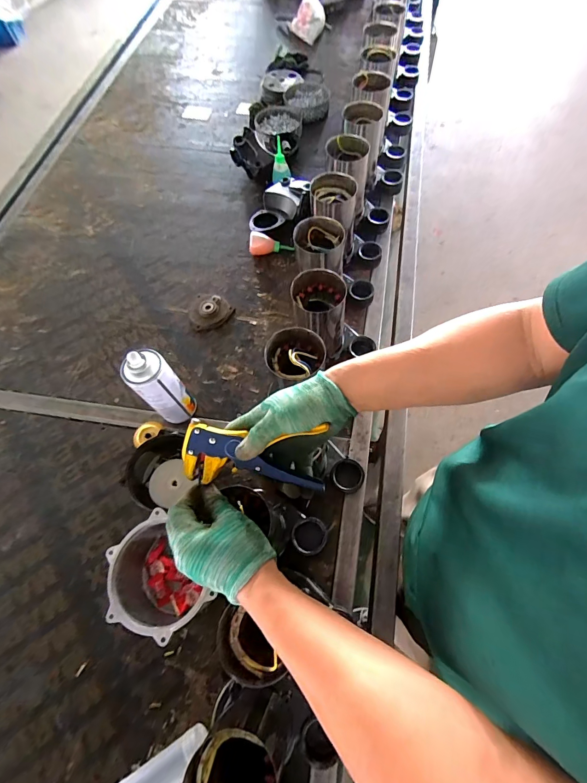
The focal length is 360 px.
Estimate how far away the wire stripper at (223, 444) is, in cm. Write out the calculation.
Edge pixels: (181, 448), (325, 484)
Actual span ≈ 17.4 cm
Span in the image = √((325 − 181)² + (484 − 448)²) = 148 px
Depth = focal length × actual span / span in the image = 360 × 17.4 / 148 = 42.3 cm
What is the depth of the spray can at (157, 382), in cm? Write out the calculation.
Edge pixels: (126, 354), (193, 416)
Actual span ≈ 15.4 cm
Span in the image = √((193 − 126)² + (416 − 354)²) = 91 px
Depth = focal length × actual span / span in the image = 360 × 15.4 / 91 = 60.9 cm
